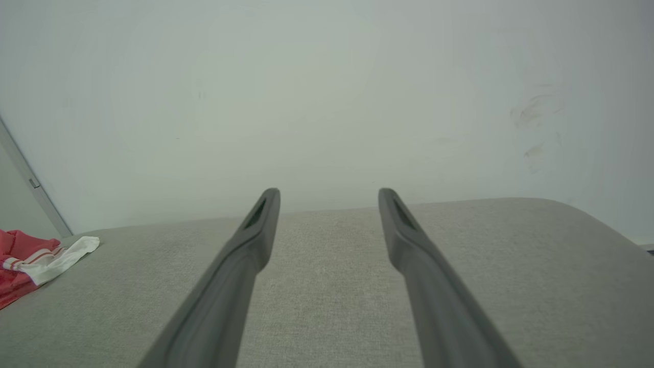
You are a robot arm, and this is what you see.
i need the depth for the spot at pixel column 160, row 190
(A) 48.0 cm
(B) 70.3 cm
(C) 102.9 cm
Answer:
(B)
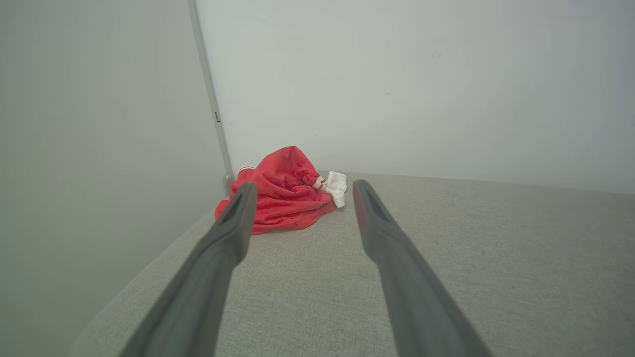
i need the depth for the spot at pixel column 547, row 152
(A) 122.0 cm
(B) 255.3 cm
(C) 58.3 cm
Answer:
(C)
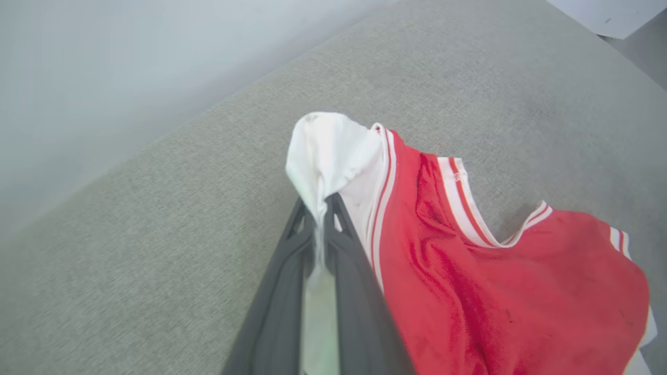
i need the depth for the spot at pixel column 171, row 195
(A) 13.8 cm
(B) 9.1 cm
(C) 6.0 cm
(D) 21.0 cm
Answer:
(D)
